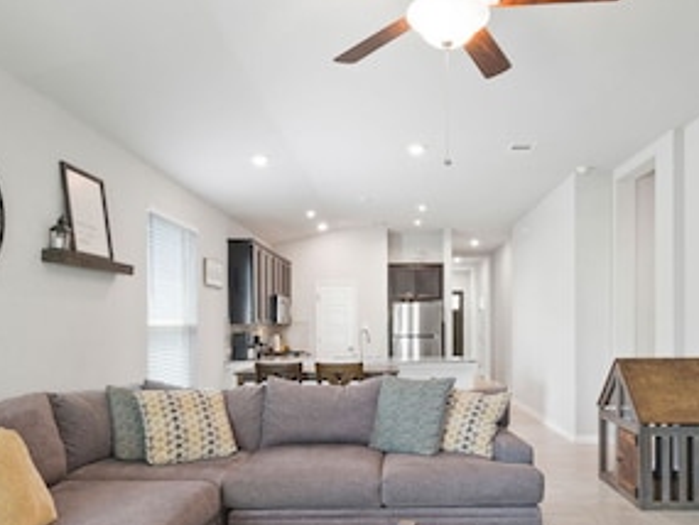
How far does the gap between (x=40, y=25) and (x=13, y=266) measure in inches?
51.0

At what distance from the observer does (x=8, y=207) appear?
3.40m

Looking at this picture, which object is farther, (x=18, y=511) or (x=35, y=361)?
(x=35, y=361)

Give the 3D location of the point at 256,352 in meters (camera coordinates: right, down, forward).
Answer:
(-1.13, 1.20, 7.19)

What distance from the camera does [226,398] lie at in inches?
146

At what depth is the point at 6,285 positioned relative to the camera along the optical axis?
3316mm

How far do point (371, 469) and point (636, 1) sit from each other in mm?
2726

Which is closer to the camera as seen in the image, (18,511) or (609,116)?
(18,511)

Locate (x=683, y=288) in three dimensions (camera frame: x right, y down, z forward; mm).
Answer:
(2704, 229, 4271)

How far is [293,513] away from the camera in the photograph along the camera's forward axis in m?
2.97

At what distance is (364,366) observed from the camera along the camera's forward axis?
250 inches

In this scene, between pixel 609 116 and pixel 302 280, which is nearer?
pixel 609 116

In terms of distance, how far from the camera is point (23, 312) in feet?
11.3

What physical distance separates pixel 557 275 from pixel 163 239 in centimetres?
435

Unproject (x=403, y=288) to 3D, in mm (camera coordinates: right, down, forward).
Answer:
(975, 502, 9358)

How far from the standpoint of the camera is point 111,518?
227 cm

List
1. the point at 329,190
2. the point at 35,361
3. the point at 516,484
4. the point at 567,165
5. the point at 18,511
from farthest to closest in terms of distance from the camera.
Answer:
the point at 329,190, the point at 567,165, the point at 35,361, the point at 516,484, the point at 18,511

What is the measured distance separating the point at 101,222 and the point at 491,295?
828 cm

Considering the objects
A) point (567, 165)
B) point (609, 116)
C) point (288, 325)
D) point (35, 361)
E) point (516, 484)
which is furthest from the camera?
point (288, 325)

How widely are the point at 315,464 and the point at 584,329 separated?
3.79 metres

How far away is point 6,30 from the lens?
3.04 m

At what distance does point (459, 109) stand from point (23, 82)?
2736 mm

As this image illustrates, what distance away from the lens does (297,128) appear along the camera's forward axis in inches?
179
